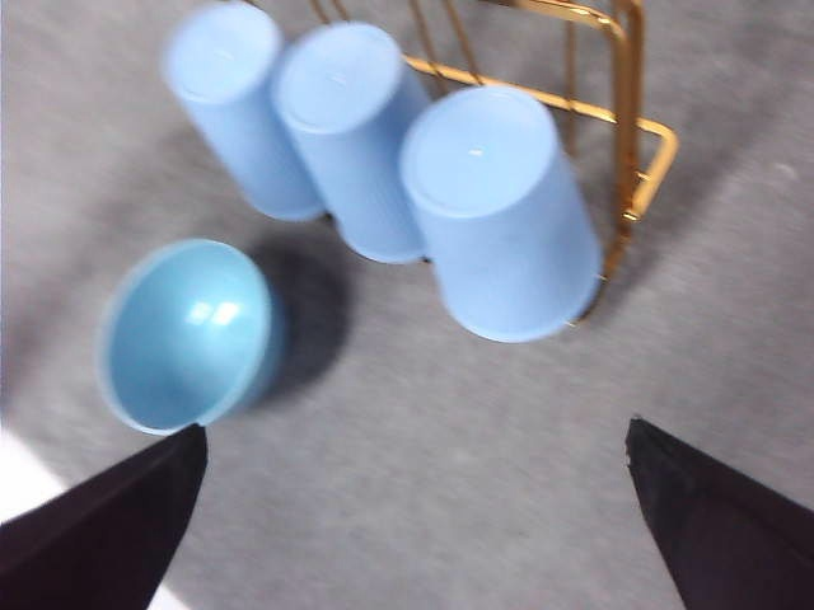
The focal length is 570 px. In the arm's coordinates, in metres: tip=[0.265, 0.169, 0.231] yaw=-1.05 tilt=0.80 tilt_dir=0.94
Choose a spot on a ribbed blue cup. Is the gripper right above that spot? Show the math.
Ribbed blue cup: pixel (513, 244)
Going straight down, the gripper lands at: (563, 482)
Gap right in the picture: about 0.006 m (as if seen from straight overhead; perspective puts the point's pixel left of the landing spot)
Gap up in the picture: about 0.079 m
Picture right, in the arm's axes = (cos(yaw), sin(yaw)) = (cos(-1.05), sin(-1.05)) = (0.498, -0.867)
Picture up, in the arm's axes = (-sin(yaw), cos(yaw)) = (0.867, 0.498)
Move = gap right * picture right + gap up * picture up = 0.006 * (0.498, -0.867) + 0.079 * (0.867, 0.498) = (0.071, 0.034) m
New position = tip + move = (0.265, 0.169) + (0.071, 0.034) = (0.336, 0.203) m
Distance to move = sqrt(0.071^2 + 0.034^2) = 0.079 m
Lined up (within 0.02 m)? 0.079 >= 0.02, so no
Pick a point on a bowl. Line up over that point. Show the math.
Bowl: pixel (193, 333)
Going straight down, the gripper lands at: (563, 482)
Gap right in the picture: about -0.238 m
Gap up in the picture: about 0.096 m
Picture right, in the arm's axes = (cos(yaw), sin(yaw)) = (cos(-1.05), sin(-1.05)) = (0.498, -0.867)
Picture up, in the arm's axes = (-sin(yaw), cos(yaw)) = (0.867, 0.498)
Move = gap right * picture right + gap up * picture up = -0.238 * (0.498, -0.867) + 0.096 * (0.867, 0.498) = (-0.035, 0.254) m
New position = tip + move = (0.265, 0.169) + (-0.035, 0.254) = (0.230, 0.423) m
Distance to move = sqrt((-0.035)^2 + 0.254^2) = 0.256 m
Already lined up (within 0.02 m)? 0.256 >= 0.02, so no
